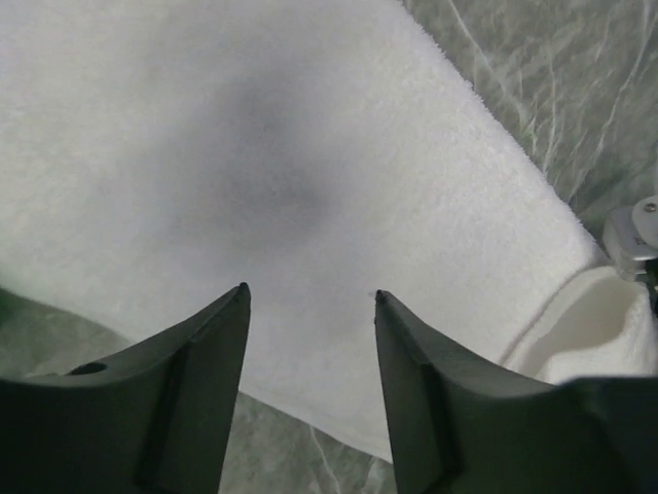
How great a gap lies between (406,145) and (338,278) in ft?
0.265

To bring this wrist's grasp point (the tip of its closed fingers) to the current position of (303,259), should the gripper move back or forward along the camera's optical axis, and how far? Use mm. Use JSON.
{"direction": "forward", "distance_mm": 65}

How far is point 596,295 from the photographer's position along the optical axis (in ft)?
0.889

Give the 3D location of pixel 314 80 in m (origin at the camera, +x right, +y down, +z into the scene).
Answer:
(-0.006, -0.081, 0.192)

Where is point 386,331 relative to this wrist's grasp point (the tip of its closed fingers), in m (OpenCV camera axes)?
(0.023, 0.006, -0.034)

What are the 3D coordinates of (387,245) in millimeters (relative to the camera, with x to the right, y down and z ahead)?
(34, -2, 227)

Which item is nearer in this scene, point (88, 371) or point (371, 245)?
point (88, 371)

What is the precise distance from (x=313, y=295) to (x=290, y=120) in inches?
3.61

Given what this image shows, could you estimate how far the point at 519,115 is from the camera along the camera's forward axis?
0.772ft

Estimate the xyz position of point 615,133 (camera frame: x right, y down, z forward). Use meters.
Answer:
(0.191, -0.077, 0.264)

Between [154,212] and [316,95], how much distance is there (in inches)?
3.70

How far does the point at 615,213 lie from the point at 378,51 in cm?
16.8

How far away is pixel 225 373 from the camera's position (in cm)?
11.4

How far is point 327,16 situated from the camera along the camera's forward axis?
186 millimetres

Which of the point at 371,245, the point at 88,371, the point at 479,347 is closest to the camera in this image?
the point at 88,371

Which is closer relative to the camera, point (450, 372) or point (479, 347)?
point (450, 372)

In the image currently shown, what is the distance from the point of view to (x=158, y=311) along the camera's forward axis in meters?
0.196

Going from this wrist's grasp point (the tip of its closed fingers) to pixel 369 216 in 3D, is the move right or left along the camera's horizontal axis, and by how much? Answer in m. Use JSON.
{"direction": "right", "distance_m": 0.029}

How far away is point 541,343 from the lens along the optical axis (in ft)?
0.904

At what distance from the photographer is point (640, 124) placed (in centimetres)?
26.9

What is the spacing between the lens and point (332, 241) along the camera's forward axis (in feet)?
0.711

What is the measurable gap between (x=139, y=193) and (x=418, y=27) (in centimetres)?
15.9

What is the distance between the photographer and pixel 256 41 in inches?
7.05

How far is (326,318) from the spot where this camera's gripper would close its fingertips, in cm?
8.0

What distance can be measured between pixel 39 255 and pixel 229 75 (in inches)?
4.50

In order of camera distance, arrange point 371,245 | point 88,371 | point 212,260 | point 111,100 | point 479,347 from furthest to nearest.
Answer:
point 479,347
point 371,245
point 212,260
point 111,100
point 88,371
